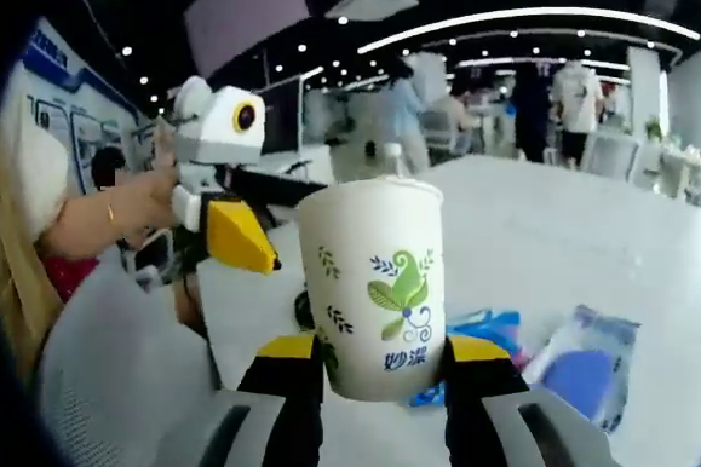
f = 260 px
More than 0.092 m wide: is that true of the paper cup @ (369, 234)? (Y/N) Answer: N
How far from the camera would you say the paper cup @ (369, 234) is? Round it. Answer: 8 cm
